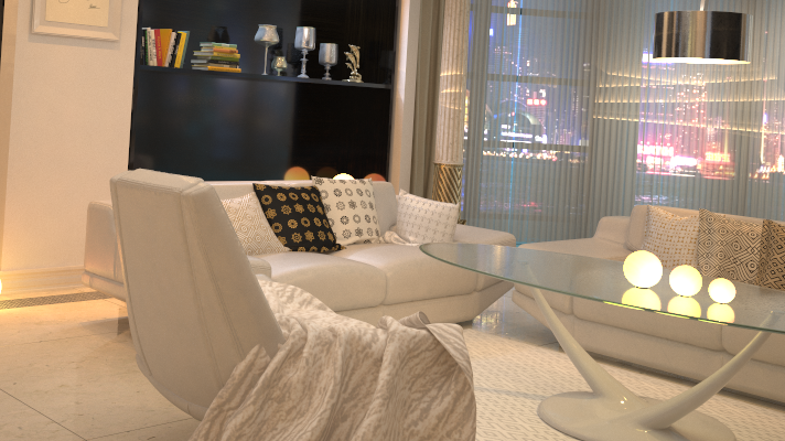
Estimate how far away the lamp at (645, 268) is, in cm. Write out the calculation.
Opposite edges: (622, 268), (663, 269)
Actual size ~ 15.9 cm
Size in the image = sqrt((663 - 622)**2 + (269 - 268)**2) = 41 px
Focal length ~ 980 px
Distance = focal length * actual size / size in the image = 980 * 15.9 / 41 = 380.0 cm
